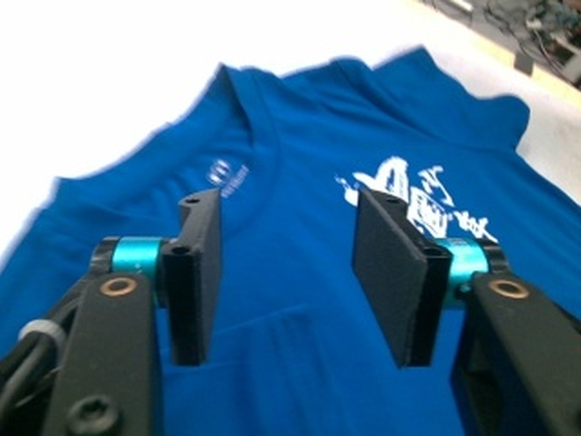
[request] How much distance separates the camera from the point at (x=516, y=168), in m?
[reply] About 0.287 m.
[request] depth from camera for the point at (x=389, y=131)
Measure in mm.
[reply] About 269 mm.
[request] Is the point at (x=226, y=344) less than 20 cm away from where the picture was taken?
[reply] Yes.
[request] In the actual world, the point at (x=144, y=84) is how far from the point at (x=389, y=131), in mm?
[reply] About 160 mm.
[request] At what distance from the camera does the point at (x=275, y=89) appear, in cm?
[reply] About 24.7 cm.
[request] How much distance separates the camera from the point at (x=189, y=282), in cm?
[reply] About 7.8 cm.
